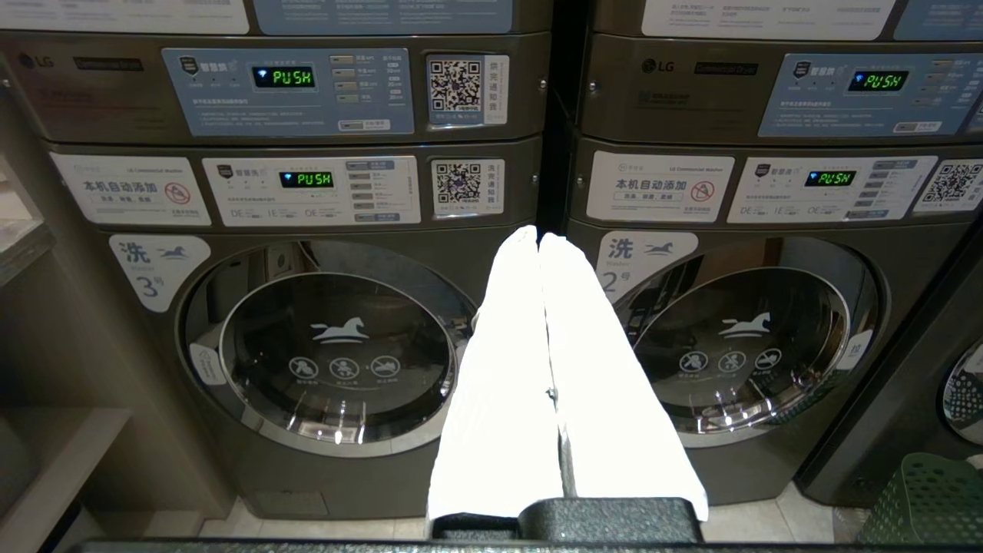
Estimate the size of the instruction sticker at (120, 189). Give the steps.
Real size ≈ 18.2 cm
Endpoints: (69, 188), (200, 192)
Size in pixels = √((200 − 69)² + (192 − 188)²) = 131 px
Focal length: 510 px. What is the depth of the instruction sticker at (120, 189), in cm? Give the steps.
Depth = focal length × real size / size in pixels = 510 × 18.2 / 131 = 70.9 cm
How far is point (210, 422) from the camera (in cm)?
103.4
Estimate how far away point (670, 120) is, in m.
0.653
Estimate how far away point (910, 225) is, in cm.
77.5
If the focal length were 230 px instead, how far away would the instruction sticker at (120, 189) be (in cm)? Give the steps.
Depth = focal length × real size / size in pixels = 230 × 18.2 / 131 = 32.0 cm
